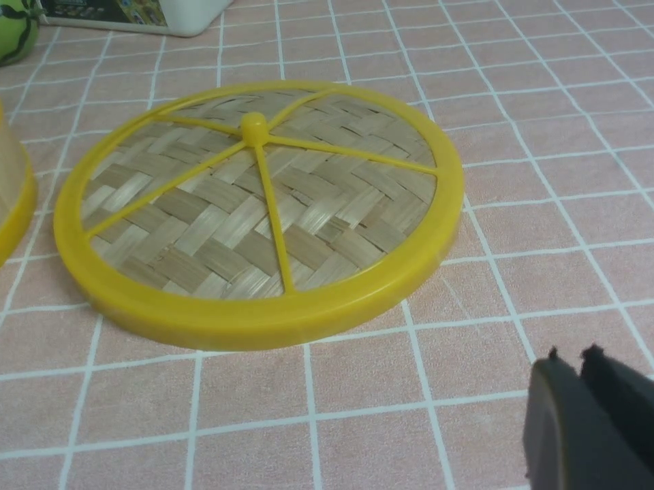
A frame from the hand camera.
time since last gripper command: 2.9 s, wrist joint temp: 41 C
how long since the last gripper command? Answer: It's been 2.9 s since the last gripper command.
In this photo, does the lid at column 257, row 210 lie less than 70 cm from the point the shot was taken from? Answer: Yes.
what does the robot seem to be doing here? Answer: It looks like it may be about to pick up the round yellow-rimmed lid, though it isn't touching it yet.
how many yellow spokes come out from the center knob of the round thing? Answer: five
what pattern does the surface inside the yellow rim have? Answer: woven bamboo-like weave
